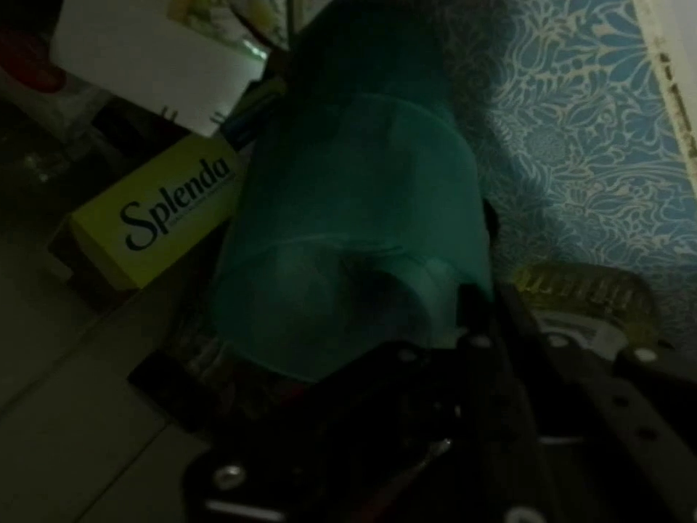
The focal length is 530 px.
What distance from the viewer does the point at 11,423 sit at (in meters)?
0.329

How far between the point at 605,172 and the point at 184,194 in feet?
0.706

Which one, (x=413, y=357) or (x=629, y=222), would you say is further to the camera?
(x=629, y=222)

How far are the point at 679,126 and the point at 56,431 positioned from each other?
377 mm

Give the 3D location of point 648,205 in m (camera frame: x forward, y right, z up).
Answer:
(0.241, 0.141, 0.026)

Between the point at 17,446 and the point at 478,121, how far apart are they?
32.4cm

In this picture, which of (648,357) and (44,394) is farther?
(44,394)

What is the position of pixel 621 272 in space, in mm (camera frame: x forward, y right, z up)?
(274, 145, -6)

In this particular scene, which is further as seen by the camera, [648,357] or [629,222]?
[629,222]

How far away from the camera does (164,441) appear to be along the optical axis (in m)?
0.382

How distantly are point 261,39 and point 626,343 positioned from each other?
0.211 meters

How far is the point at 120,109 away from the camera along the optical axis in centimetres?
30.4

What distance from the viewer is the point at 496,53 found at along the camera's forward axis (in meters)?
0.236

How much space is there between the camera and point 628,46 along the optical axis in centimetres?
20.0

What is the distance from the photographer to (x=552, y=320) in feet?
0.859

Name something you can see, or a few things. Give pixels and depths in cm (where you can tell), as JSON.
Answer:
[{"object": "yellow Splenda box", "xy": [168, 210], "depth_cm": 28.9}, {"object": "cup", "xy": [356, 168]}, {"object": "jar", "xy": [584, 302], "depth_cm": 26.5}]

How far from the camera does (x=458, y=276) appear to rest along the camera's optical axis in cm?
15.5

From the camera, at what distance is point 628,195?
0.243 metres
